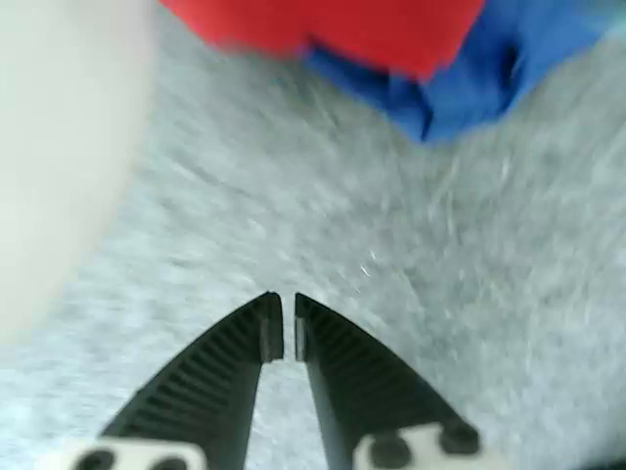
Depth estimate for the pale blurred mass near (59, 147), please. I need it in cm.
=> ~17.6cm.
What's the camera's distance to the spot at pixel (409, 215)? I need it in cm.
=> ~19.4cm.
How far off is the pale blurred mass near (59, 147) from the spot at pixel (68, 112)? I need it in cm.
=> ~1.5cm.
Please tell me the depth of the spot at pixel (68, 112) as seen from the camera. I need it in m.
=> ~0.170m.
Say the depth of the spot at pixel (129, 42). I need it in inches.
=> ~6.2in.
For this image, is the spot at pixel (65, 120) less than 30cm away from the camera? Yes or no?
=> Yes.
